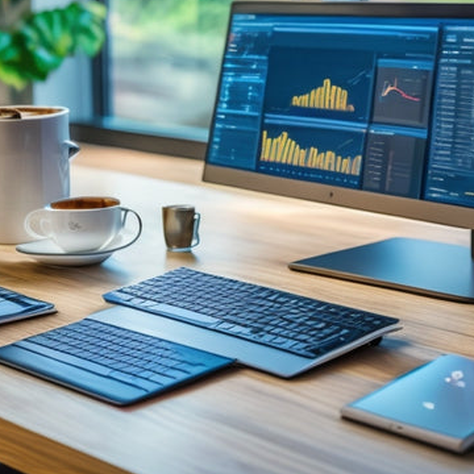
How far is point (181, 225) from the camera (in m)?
1.636
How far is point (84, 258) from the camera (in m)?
1.550
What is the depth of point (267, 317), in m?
1.301
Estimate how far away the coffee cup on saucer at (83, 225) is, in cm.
154.7
